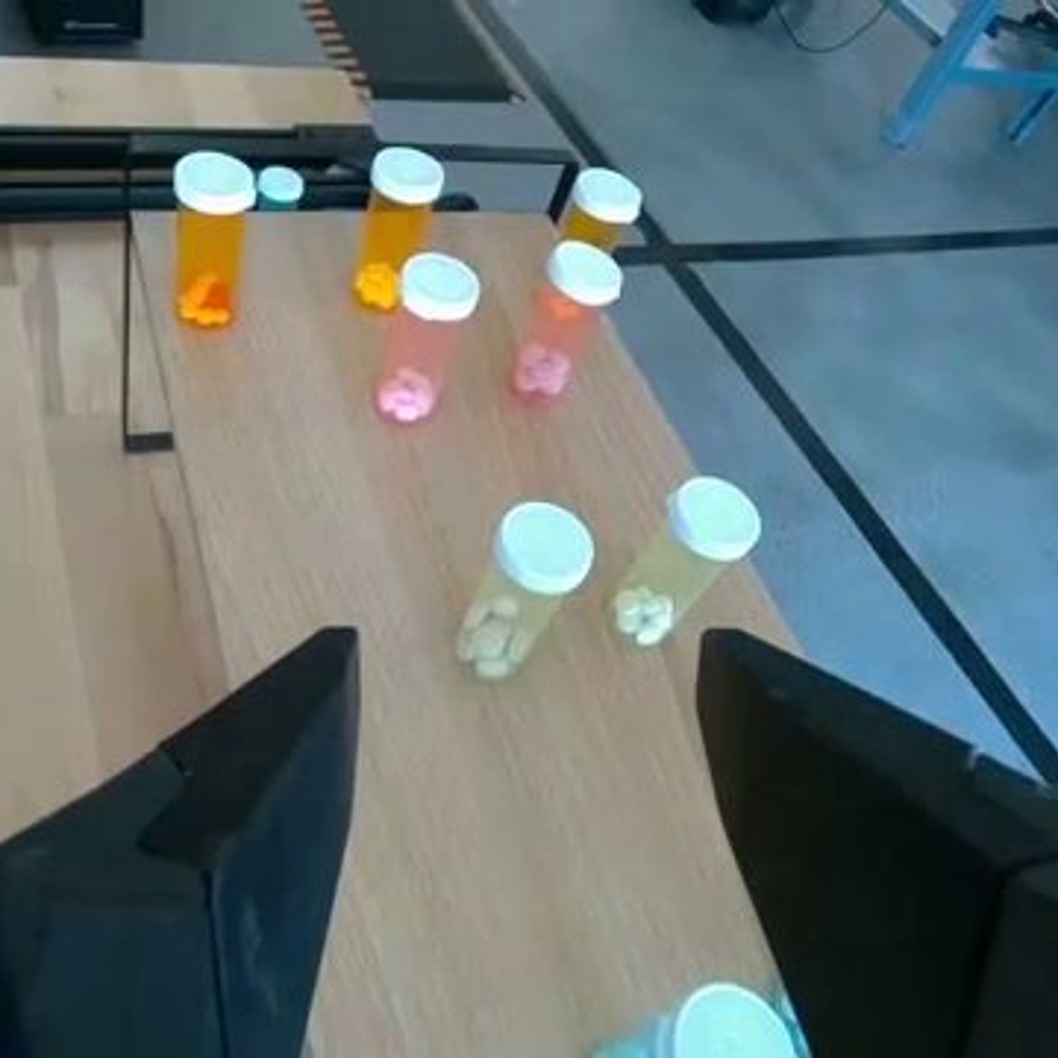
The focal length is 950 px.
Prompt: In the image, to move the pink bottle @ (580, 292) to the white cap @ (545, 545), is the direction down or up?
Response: down

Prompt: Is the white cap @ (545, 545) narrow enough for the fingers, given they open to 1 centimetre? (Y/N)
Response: N

